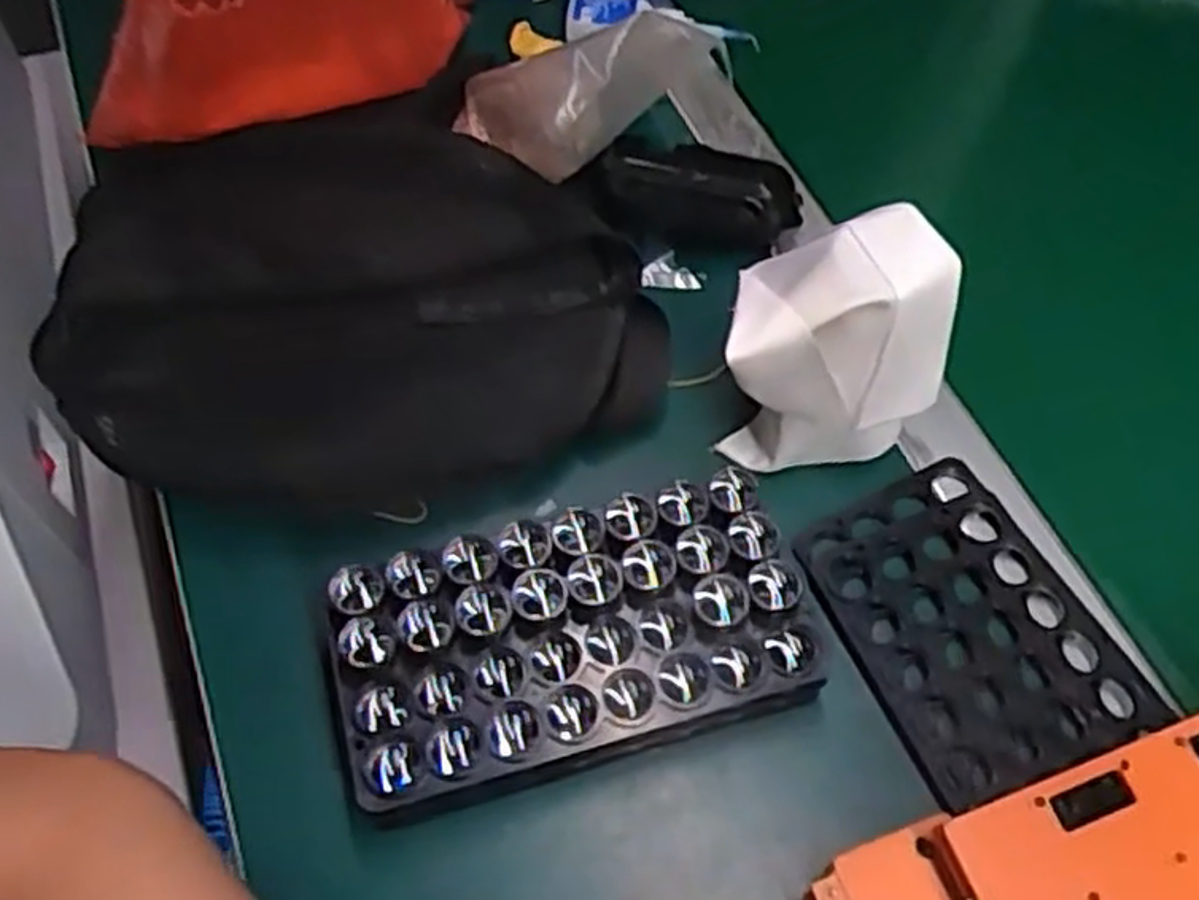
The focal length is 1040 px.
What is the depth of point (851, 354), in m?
0.441
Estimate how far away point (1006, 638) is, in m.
0.465
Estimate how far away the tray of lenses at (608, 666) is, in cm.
43.4
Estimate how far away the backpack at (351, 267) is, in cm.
52.2
